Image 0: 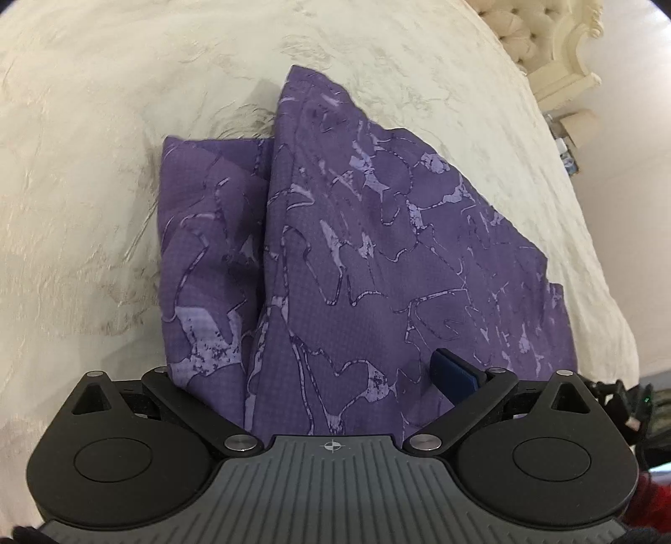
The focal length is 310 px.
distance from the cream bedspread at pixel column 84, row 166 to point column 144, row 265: 55 mm.
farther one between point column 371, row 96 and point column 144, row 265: Point column 371, row 96.
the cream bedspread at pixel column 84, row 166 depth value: 96 mm.
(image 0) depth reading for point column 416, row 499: 47 mm.
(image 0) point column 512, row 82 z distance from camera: 795 mm.
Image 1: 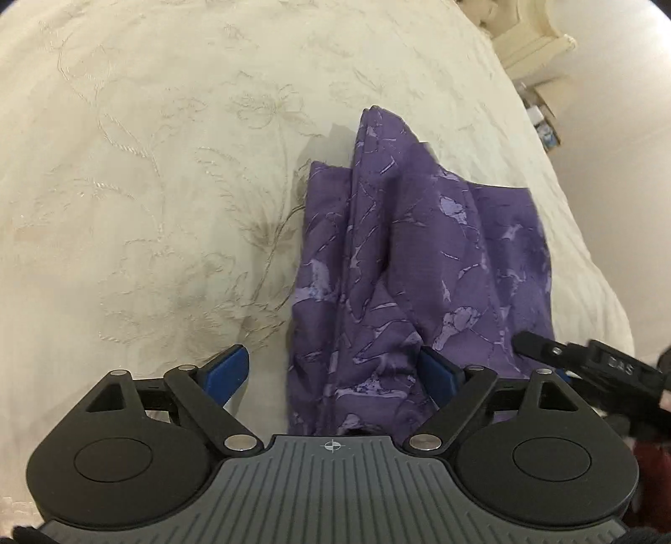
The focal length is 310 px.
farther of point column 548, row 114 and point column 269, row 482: Point column 548, row 114.
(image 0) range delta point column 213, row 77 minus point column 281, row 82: -31 mm.
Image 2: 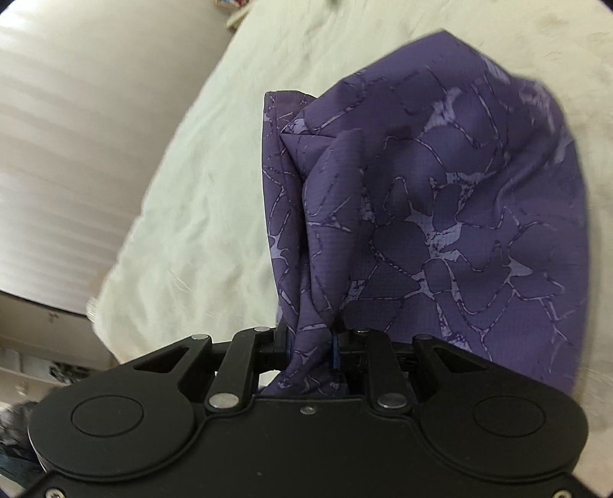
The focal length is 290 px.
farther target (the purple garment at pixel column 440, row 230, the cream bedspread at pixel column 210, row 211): The cream bedspread.
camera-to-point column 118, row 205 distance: 1150 mm.
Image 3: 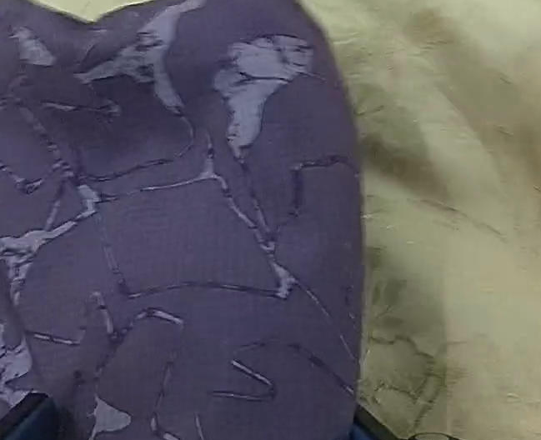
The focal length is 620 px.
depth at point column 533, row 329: 151 mm.
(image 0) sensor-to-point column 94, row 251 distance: 96 mm.
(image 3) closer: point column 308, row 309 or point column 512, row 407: Point column 308, row 309.
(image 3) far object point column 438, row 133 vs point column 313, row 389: Point column 438, row 133.
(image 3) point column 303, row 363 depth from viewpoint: 120 mm.
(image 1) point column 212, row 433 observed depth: 66 mm.
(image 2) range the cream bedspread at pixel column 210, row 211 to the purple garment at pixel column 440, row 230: 309 mm.
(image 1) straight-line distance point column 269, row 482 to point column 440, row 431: 41 mm.
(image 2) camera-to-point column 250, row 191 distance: 339 mm.
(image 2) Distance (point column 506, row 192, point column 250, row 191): 278 mm.
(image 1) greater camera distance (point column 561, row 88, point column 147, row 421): Point column 561, row 88.
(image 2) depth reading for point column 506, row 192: 150 mm.
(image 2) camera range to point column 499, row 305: 139 mm.
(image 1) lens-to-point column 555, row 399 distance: 75 mm.
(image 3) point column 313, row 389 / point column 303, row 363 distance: 6 mm.
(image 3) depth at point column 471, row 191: 172 mm.
